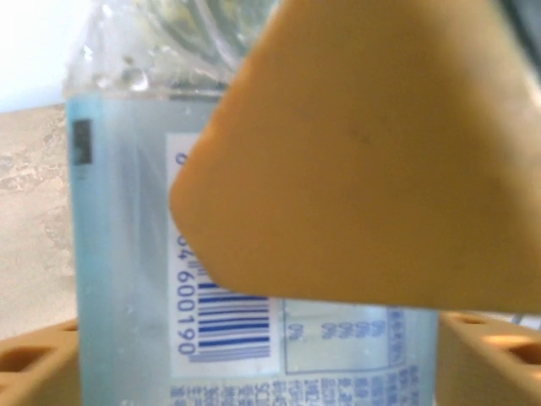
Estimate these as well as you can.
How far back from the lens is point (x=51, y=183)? From the lens, point (x=51, y=183) is about 16.9 inches away.
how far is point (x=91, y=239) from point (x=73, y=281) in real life The distance from point (x=73, y=281) to point (x=91, y=239) is 12.9 inches.
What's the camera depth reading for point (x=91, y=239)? From the lens, point (x=91, y=239) is about 2.6 inches away.
